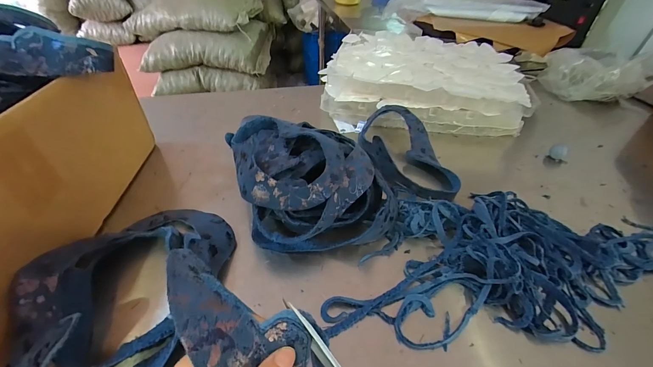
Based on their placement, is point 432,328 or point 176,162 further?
point 176,162

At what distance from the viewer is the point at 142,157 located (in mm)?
571

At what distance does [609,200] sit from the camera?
54.3 centimetres

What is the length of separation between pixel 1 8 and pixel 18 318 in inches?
16.59

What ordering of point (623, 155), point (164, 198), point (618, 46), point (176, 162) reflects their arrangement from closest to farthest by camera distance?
point (164, 198) → point (176, 162) → point (623, 155) → point (618, 46)

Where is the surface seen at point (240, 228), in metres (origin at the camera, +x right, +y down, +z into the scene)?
(-0.134, 0.070, 0.462)

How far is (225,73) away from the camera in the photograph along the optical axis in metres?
2.391

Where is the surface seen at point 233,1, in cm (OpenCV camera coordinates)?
(-68.7, -135.1, 218.3)

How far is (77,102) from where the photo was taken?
40.5 centimetres

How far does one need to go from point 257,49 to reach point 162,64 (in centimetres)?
74.8

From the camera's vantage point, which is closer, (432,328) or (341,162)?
(432,328)

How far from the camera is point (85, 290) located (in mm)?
360

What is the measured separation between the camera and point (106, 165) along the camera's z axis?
1.498ft

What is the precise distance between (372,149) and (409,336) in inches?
13.64

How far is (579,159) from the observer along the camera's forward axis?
64.1 cm

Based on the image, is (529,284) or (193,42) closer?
(529,284)

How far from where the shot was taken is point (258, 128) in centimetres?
57.6

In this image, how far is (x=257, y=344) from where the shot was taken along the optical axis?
0.182 meters

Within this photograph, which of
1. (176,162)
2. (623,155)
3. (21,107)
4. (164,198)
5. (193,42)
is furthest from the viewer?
(193,42)

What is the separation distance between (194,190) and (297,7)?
7.667 feet

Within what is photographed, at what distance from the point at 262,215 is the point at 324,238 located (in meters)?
0.099

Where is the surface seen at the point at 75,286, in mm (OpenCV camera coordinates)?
(-294, 121, 345)

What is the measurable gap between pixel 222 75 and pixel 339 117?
6.513ft
